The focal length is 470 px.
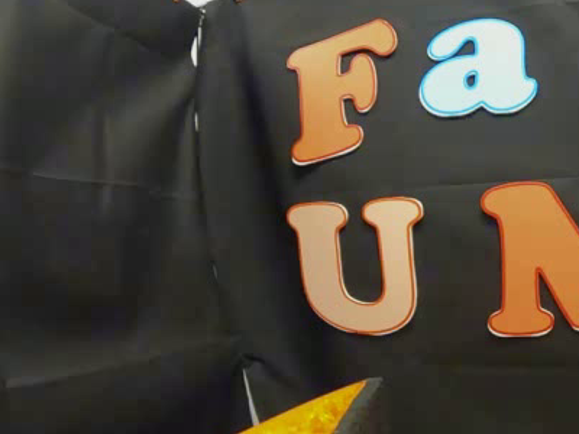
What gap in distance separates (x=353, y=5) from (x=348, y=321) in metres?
0.84

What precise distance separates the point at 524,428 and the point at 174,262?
0.83 metres

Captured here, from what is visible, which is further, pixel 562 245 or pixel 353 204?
pixel 353 204

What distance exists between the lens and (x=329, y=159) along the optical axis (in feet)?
3.30

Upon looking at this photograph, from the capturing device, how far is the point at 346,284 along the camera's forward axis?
957 mm

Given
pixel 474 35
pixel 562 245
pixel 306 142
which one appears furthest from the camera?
pixel 306 142

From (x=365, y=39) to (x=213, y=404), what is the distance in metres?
1.01

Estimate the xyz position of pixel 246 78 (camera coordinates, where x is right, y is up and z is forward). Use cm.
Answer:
(-13.6, 40.8, 120.8)

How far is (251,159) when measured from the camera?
115.1cm

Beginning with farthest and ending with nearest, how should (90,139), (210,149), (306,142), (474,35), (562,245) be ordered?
(210,149)
(306,142)
(90,139)
(474,35)
(562,245)

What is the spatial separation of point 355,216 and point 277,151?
286mm

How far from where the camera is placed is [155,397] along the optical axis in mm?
887

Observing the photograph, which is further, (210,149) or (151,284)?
(210,149)

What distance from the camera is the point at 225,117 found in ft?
3.91

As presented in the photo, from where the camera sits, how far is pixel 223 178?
46.51 inches

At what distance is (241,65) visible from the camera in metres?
1.22

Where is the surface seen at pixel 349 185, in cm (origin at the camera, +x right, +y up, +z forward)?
(12.5, 7.3, 96.1)

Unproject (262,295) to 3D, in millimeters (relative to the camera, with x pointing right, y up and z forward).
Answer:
(-74, -215, 1131)

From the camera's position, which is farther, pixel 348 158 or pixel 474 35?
pixel 348 158

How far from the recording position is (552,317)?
0.68 m

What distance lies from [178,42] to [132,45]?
192 mm

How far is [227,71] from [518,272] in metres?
0.94

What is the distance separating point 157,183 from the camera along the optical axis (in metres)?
1.07
